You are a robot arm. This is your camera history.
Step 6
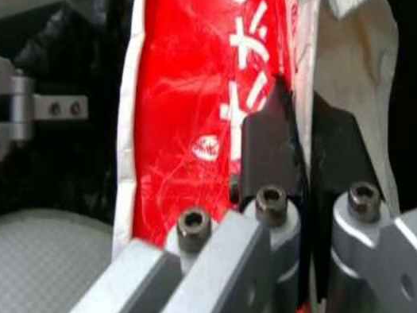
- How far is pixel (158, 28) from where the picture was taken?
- 0.163m
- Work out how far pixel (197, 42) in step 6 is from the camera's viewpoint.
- 0.155m
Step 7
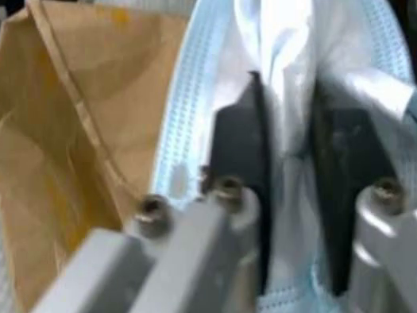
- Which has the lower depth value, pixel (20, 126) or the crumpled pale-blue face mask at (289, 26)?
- the crumpled pale-blue face mask at (289, 26)
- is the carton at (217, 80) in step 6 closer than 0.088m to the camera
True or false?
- false
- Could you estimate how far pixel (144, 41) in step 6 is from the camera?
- 0.165m
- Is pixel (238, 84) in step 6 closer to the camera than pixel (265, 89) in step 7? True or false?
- false
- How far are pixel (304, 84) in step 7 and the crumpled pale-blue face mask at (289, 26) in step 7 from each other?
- 0.014m
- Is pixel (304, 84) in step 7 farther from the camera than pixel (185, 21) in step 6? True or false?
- false
